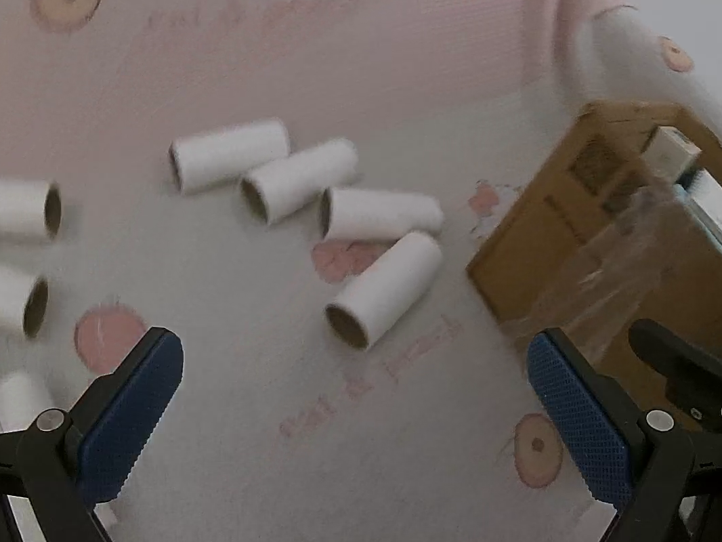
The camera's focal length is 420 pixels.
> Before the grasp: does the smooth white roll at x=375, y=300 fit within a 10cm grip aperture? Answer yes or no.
Yes.
